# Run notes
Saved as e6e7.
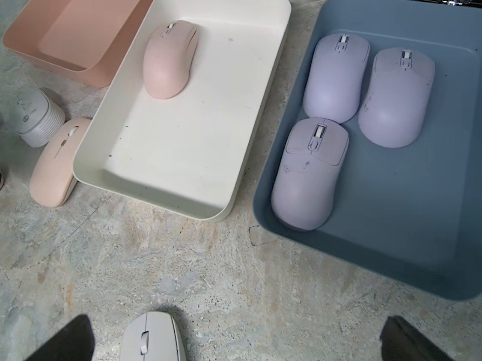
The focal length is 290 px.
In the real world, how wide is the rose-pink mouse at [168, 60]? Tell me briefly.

Around 6.1 cm across.

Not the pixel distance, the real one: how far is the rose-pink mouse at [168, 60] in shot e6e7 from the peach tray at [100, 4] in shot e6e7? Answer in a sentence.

The distance is about 22.0 cm.

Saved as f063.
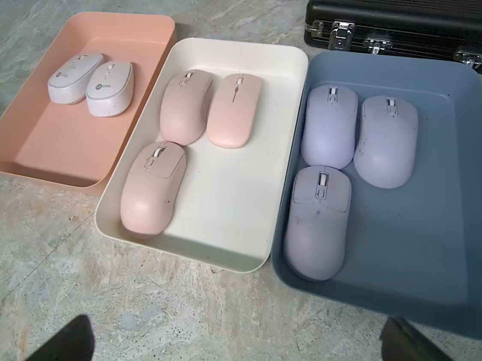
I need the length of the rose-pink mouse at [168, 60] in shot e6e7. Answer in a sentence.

It measures roughly 10.3 cm.

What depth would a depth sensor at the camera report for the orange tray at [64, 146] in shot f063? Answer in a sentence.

That's 40.0 cm.

